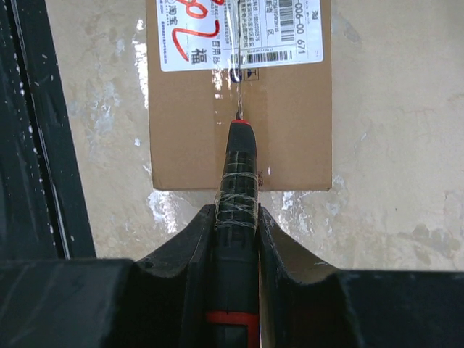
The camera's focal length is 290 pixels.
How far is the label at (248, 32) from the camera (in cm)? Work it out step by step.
True span ~ 12.8 cm
Edge pixels: (158, 36), (321, 30)
Span in pixels = sqrt((321 - 158)**2 + (36 - 30)**2) = 163 px
Depth = focal length * true span / span in pixels = 290 * 12.8 / 163 = 22.8 cm
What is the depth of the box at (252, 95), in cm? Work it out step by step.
True span ~ 14.4 cm
Edge pixels: (149, 95), (330, 95)
Span in pixels = 330 - 149 = 181 px
Depth = focal length * true span / span in pixels = 290 * 14.4 / 181 = 23.1 cm
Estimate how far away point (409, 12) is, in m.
0.32
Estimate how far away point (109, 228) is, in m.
0.32
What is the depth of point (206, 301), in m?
0.10
